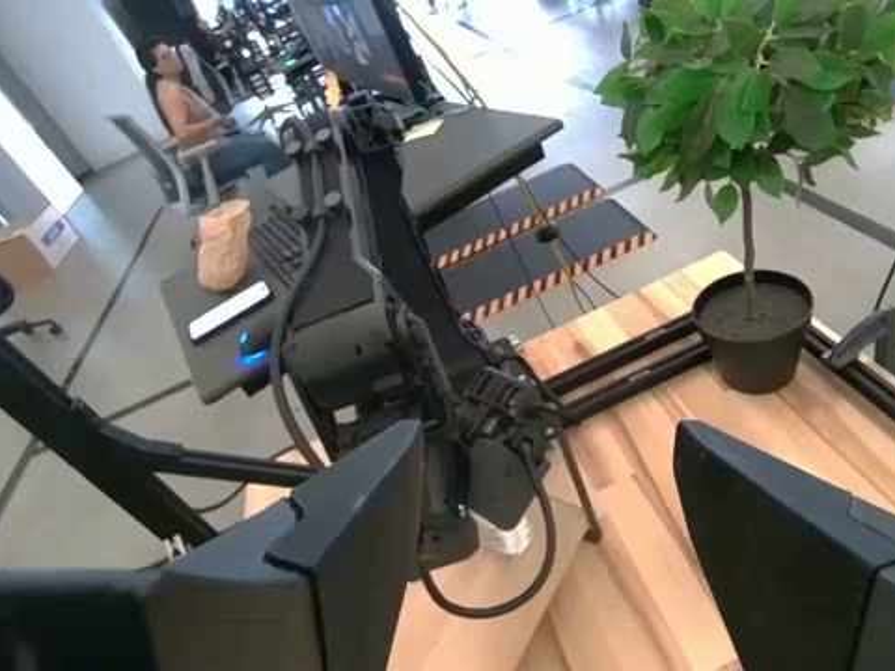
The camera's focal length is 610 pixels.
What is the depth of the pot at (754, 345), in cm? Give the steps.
True size ≈ 10.0 cm
Opposite edges: (702, 331), (804, 331)
Apparent size = 804 − 702 = 102 px
Depth = focal length × true size / apparent size = 610 × 10.0 / 102 = 59.8 cm
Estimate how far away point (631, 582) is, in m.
0.562
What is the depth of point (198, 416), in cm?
255.3
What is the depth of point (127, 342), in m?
3.358
